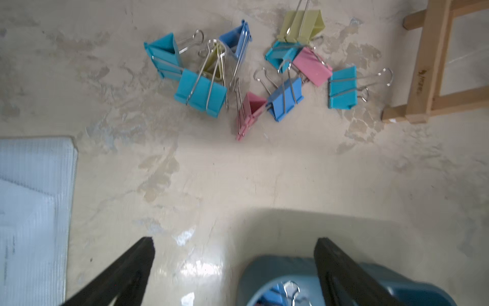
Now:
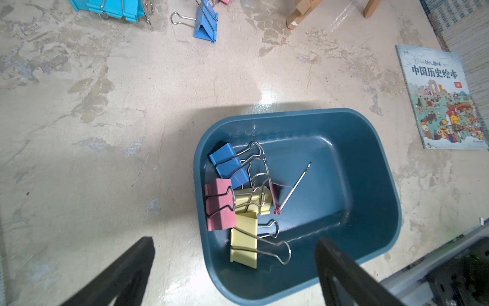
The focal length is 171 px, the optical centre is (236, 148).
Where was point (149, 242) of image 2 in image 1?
on the gripper
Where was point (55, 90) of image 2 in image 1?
[129, 163]
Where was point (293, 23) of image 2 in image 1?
[392, 120]
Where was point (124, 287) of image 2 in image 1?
on the gripper
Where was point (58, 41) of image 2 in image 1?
[140, 110]
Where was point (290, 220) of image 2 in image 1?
out of view
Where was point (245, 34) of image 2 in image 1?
[327, 123]
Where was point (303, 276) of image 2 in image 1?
out of view
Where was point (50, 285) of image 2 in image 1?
out of view
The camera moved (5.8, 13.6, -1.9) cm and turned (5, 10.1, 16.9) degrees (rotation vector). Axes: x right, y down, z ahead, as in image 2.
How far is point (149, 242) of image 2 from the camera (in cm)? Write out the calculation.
In image 1: it moves with the camera, so can't triangulate
Depth by eye ≈ 9.1 cm
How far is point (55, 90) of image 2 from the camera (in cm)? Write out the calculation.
In image 1: (129, 163)
Lens distortion: small
With the camera's turn undone = (129, 163) rotated by (-5, -10.1, -16.9) degrees = (92, 222)
Disparity in y = 222 − 90 = 132 px
Pixels from centre = 222 − 148 = 74 px
Depth = (focal length × move down − pixels from centre × move ahead) / disparity = (171 × 13.6 − 74 × (-1.9)) / 132 = (2325.6 − (-140.6)) / 132 = 2466.2 / 132 = 18.7 cm
